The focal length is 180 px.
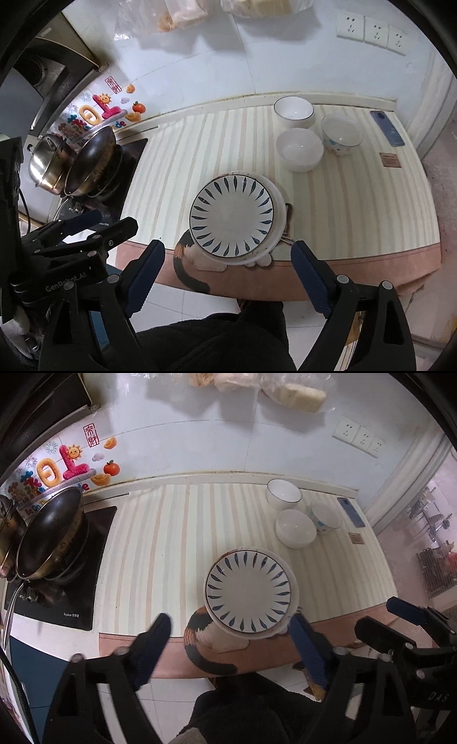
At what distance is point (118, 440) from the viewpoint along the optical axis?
330mm

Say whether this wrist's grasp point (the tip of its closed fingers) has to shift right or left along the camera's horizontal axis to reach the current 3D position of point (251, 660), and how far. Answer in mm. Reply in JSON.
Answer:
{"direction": "right", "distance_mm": 47}

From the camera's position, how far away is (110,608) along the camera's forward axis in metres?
0.350

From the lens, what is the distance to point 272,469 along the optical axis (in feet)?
1.733

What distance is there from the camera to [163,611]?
364 millimetres

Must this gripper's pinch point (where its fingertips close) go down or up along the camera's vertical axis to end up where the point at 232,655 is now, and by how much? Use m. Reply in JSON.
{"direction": "down", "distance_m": 0.151}

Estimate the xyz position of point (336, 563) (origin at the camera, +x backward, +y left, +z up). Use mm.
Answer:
(-464, -321, 13)

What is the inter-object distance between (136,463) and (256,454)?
37.9 cm

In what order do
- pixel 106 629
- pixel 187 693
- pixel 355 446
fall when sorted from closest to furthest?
1. pixel 106 629
2. pixel 355 446
3. pixel 187 693

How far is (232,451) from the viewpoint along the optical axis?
1.482ft

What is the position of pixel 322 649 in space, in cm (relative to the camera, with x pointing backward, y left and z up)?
(-7.2, -4.6, -4.1)

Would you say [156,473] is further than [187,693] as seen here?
No

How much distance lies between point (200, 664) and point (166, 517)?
39.9 cm

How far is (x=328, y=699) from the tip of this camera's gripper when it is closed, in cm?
9.6

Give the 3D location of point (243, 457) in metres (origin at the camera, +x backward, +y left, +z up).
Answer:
(-0.474, -0.040, 0.346)

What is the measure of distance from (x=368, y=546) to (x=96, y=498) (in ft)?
3.452

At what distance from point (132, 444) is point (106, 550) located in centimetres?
32.4

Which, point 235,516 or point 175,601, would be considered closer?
point 175,601

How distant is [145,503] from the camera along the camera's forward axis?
1.613 feet

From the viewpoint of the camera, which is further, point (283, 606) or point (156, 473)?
point (156, 473)

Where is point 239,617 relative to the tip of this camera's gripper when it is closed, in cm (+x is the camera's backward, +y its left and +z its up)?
(-21.5, -1.8, -6.7)

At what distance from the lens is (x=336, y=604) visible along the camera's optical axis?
40.8 centimetres

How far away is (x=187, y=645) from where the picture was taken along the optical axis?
340 mm

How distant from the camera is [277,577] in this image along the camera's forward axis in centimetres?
38.5

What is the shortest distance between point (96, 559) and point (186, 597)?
0.296 meters

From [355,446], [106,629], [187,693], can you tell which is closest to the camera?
[106,629]

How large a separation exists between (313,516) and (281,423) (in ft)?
0.970
